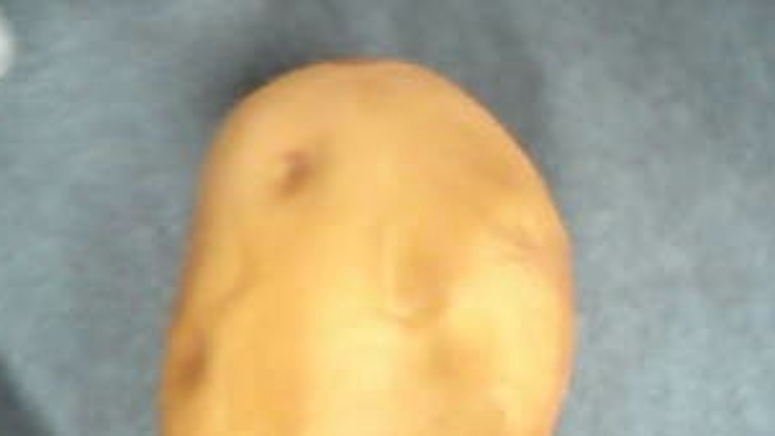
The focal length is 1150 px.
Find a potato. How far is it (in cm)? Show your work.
Pixel: (365, 352)
Edges: (173, 321), (563, 400)
Size in the image = √((563 − 173)² + (400 − 321)²) = 398 px
True size ≈ 6.1 cm
Distance = focal length × true size / size in the image = 1150 × 6.1 / 398 = 17.6 cm
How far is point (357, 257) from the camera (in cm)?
16.3
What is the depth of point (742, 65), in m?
0.195
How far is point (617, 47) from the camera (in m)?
0.200
